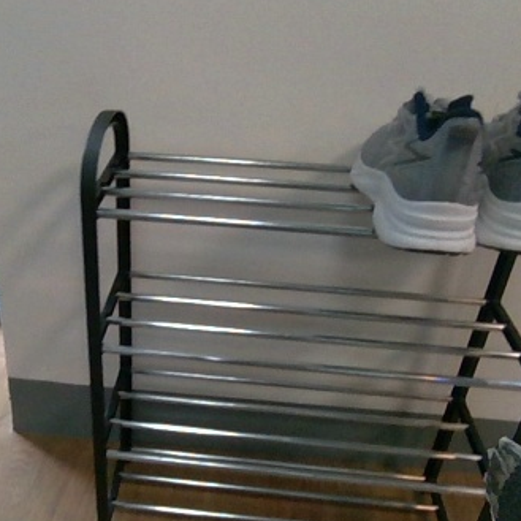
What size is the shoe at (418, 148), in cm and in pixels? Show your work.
Real span ≈ 13.4 cm
Edge pixels: (410, 248), (423, 93)
Span in pixels = √((423 − 410)² + (248 − 93)²) = 156 px
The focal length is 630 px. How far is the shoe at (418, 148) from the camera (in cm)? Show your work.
Distance = focal length × real span / span in pixels = 630 × 13.4 / 156 = 54.1 cm
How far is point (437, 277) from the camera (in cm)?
79.0
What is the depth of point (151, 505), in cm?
89.9
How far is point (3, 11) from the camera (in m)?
0.69
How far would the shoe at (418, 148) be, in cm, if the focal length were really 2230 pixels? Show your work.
Distance = focal length × real span / span in pixels = 2230 × 13.4 / 156 = 191.6 cm
